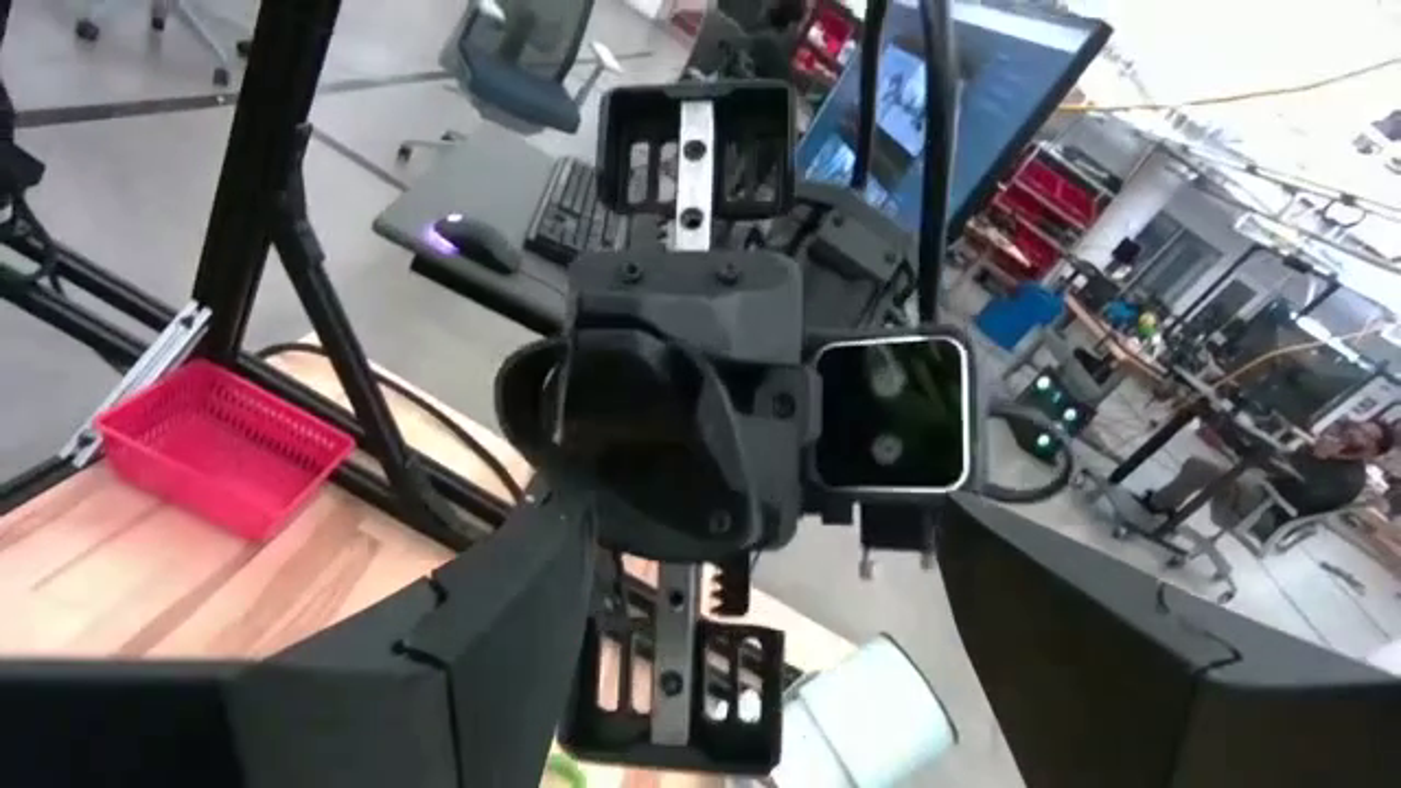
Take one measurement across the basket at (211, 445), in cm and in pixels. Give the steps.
Physical size ≈ 11.9 cm
Opposite edges: (186, 508), (250, 386)
Size in the image = sqrt((250 - 186)^2 + (508 - 386)^2) = 138 px
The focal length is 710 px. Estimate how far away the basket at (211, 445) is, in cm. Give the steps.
Distance from the camera = focal length * physical size / size in the image = 710 * 11.9 / 138 = 61.2 cm
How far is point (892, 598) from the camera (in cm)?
257.7
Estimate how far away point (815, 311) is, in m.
0.273
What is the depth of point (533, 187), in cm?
124.4
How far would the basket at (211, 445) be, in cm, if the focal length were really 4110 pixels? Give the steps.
Distance from the camera = focal length * physical size / size in the image = 4110 * 11.9 / 138 = 354.4 cm
